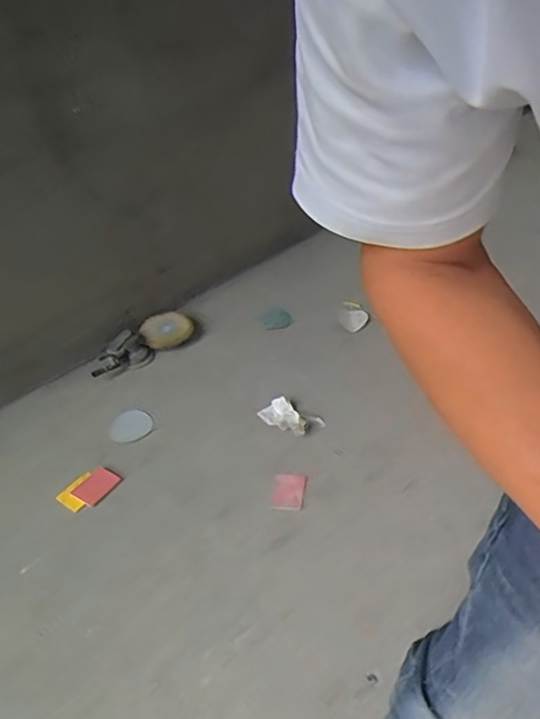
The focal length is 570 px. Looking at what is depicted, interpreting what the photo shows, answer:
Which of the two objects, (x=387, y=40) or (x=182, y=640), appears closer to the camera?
(x=387, y=40)

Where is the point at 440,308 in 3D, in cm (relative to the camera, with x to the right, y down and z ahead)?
(10.2, -3.0, 34.2)

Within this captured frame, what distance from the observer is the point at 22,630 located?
1.078m

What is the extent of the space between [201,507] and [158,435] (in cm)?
26.6

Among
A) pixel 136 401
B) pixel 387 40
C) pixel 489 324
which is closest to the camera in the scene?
pixel 387 40

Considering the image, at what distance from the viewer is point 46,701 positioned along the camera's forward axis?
985 mm

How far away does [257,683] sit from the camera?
1008 mm

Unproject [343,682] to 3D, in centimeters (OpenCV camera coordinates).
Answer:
(12.8, 56.4, 100.3)

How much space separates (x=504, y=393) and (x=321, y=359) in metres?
1.398

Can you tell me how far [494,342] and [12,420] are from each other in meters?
1.416

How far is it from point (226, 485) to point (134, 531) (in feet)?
0.763

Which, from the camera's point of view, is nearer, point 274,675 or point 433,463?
point 274,675

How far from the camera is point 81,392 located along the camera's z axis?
5.085 ft

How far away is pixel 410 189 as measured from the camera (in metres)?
0.287

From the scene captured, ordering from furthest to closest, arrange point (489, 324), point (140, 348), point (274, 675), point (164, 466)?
point (140, 348) → point (164, 466) → point (274, 675) → point (489, 324)

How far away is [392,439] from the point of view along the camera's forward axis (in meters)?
1.418

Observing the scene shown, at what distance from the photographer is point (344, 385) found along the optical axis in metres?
1.617

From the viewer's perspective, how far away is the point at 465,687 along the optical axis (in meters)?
0.547

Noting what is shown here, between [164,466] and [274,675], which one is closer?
[274,675]

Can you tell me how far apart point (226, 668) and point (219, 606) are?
119 millimetres

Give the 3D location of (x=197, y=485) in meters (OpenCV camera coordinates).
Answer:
(-0.171, 0.297, 1.356)

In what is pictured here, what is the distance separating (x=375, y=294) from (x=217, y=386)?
1285 mm

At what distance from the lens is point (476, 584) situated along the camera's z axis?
53.6cm
